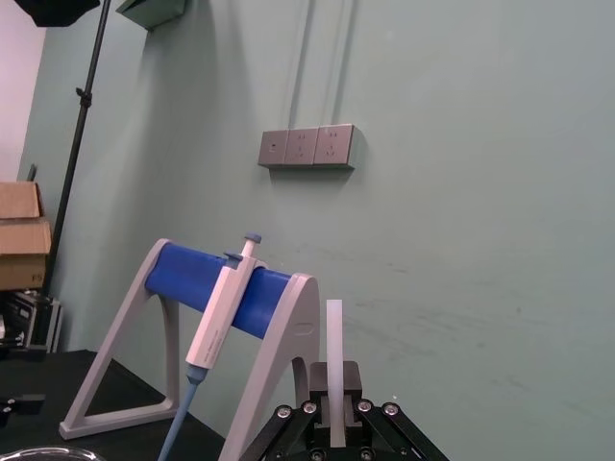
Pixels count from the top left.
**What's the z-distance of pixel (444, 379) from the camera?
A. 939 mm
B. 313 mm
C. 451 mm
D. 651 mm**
D.

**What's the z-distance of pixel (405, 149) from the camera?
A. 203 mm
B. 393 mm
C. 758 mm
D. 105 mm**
C.

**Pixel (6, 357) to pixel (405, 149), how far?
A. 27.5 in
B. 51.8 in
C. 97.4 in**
A.

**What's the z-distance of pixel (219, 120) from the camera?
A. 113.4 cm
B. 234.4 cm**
A.

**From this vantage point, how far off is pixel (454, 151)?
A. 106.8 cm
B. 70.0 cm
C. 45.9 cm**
B.

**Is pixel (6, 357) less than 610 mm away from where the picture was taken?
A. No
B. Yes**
B.

